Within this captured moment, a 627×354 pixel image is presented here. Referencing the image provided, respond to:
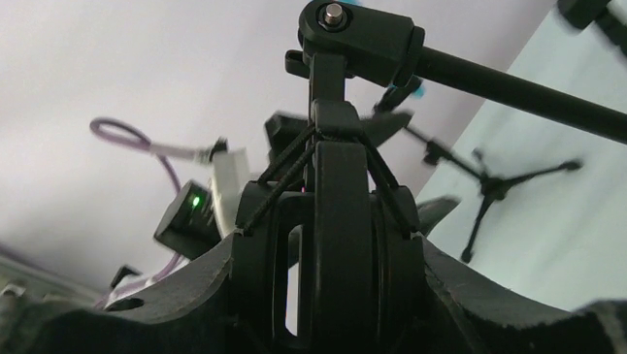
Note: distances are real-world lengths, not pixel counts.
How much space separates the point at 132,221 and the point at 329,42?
2.565ft

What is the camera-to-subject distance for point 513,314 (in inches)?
2.38

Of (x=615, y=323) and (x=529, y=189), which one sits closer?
(x=615, y=323)

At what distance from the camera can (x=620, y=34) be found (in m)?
0.362

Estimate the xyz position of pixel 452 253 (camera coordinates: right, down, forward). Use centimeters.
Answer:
(22.4, 12.3, 66.3)

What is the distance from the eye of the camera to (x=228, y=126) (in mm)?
793

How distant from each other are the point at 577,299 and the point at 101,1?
0.809 meters

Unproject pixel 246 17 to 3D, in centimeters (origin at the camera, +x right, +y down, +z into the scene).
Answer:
(-11.7, -27.9, 73.2)

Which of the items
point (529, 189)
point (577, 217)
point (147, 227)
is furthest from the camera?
point (147, 227)

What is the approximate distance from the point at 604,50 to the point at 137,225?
2.817 feet

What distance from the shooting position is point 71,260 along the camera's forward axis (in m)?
0.840

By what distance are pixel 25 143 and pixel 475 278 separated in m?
0.865

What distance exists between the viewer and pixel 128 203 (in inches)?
32.17

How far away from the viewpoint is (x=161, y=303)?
0.072 metres

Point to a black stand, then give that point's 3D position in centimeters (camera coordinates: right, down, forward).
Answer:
[361, 32], at (1.8, -5.3, 15.3)

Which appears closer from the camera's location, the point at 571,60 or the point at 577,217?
the point at 577,217

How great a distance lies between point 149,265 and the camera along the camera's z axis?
869mm

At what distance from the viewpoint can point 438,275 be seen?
0.088 meters
